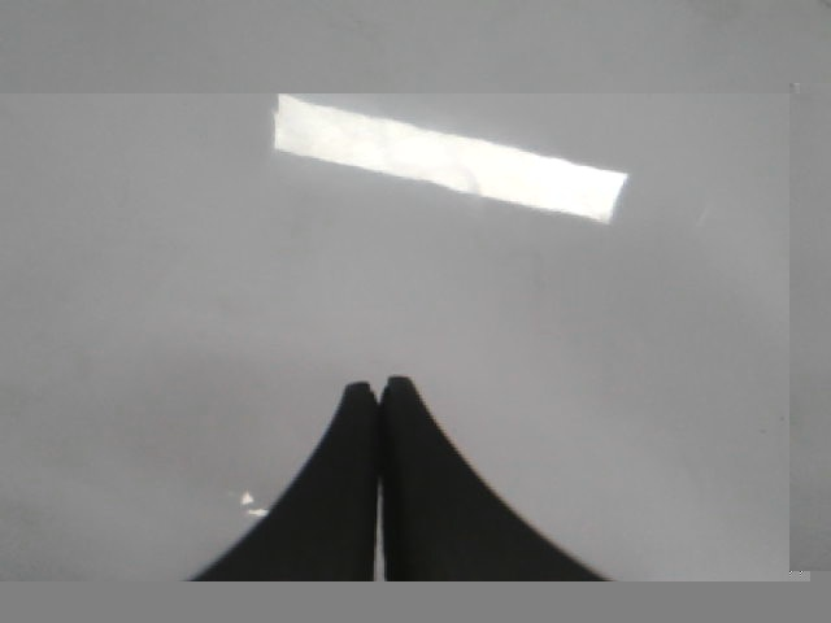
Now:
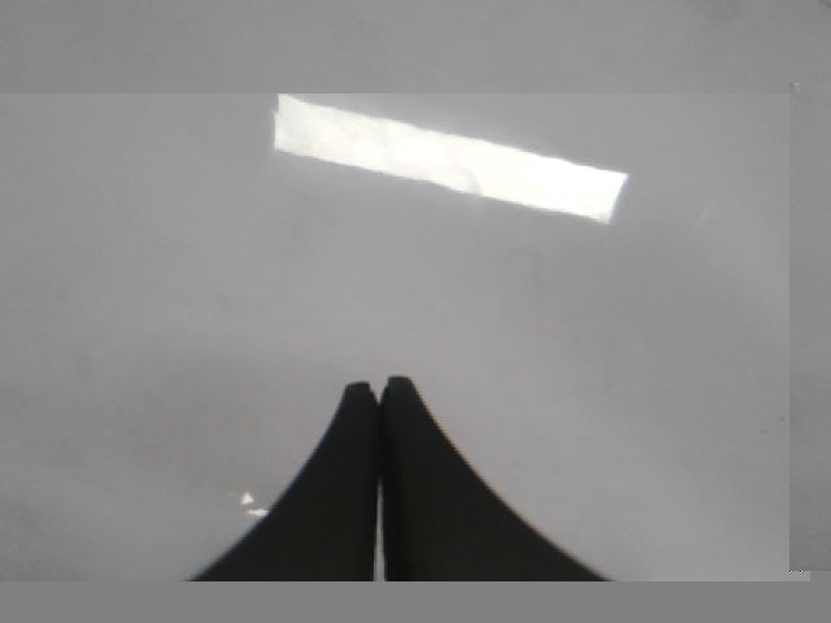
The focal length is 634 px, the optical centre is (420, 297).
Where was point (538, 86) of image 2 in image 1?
[571, 99]
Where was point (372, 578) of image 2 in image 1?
on the gripper
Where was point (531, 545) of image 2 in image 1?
on the gripper
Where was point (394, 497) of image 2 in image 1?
on the gripper
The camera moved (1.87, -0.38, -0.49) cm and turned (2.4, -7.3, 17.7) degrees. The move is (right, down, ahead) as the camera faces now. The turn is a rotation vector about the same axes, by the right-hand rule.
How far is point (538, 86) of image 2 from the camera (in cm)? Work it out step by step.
Same point in image 1: (571, 99)
Lens distortion: small
With the camera's turn undone = (571, 99) rotated by (-2.4, 7.3, -17.7) degrees = (590, 72)
Shift in x = 590 - 538 = 52 px
Pixels from centre = 590 - 420 = 170 px
Depth = (focal length · move right - pixels from centre · move ahead) / shift = (634 · 1.87 - 170 · (-0.49)) / 52 = (1185.58 - (-83.3)) / 52 = 1268.88 / 52 = 24.4 cm
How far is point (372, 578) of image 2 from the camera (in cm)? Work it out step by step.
Same point in image 1: it moves with the camera, so can't triangulate
Estimated depth ≈ 7.0 cm
